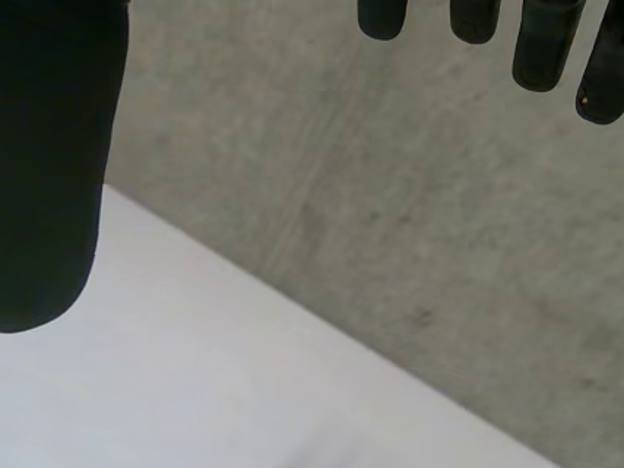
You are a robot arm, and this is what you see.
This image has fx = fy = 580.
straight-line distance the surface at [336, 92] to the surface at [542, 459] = 50.8 cm
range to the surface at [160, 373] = 50.5 cm
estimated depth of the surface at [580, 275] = 62.5 cm
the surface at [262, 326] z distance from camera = 66.1 cm
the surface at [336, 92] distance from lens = 71.0 cm
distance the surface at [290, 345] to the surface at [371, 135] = 26.9 cm
